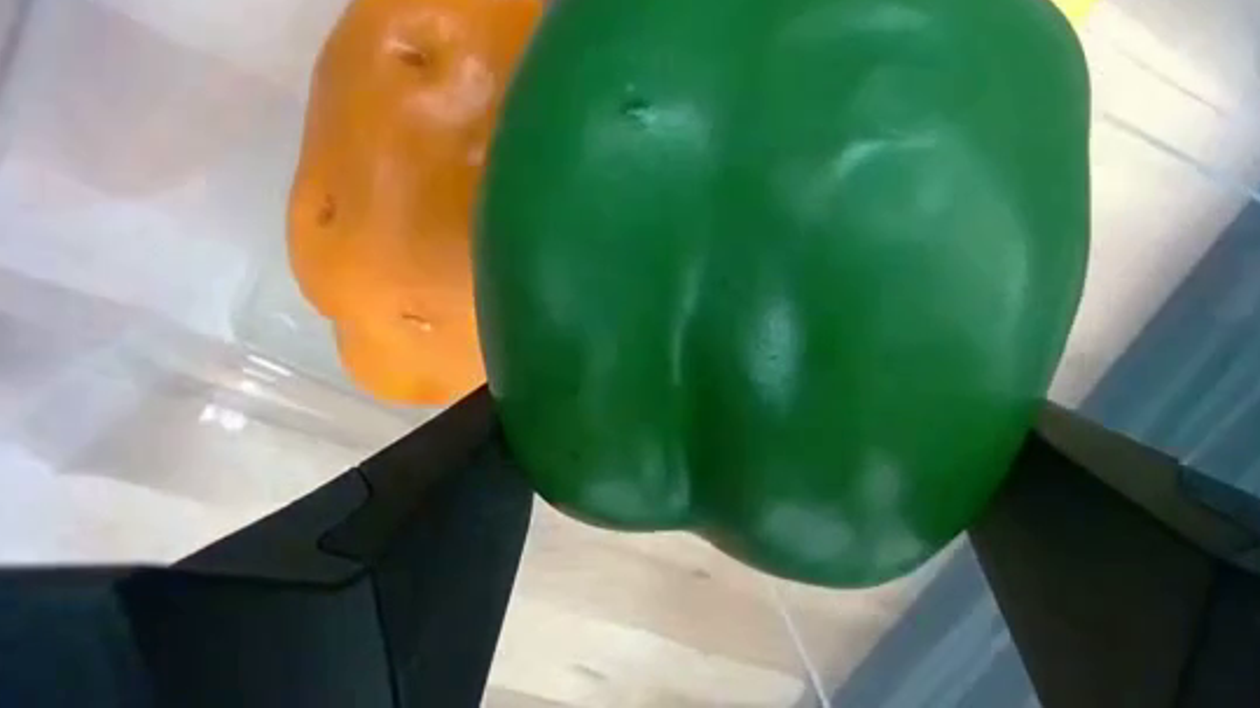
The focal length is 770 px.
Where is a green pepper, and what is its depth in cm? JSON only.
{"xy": [781, 216], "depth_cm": 6.9}
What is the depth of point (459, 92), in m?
0.14
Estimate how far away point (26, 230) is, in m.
0.19
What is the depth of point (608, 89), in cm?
7.1
